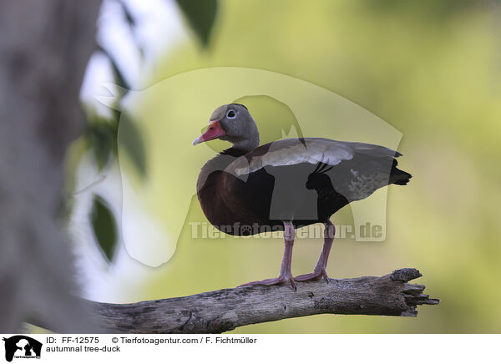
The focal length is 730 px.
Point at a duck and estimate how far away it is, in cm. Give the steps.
Position in the image: (286, 184)
Edges: (198, 177), (405, 184)
Size in pixels = √((405 − 198)² + (184 − 177)²) = 207 px
Real size ≈ 30.0 cm
Depth = focal length × real size ÷ size in pixels = 730 × 30.0 ÷ 207 = 105.8 cm
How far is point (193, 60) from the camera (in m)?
1.123
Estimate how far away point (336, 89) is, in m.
1.188
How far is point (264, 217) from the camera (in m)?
1.052
